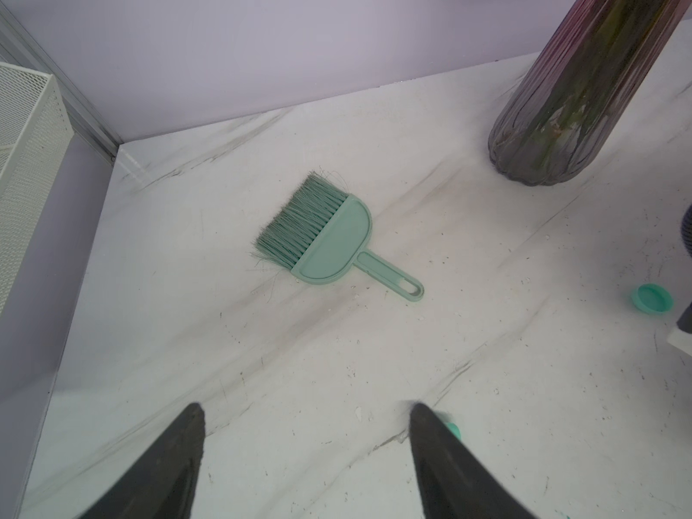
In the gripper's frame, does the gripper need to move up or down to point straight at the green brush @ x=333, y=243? down
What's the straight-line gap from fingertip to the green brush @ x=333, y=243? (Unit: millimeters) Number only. 259
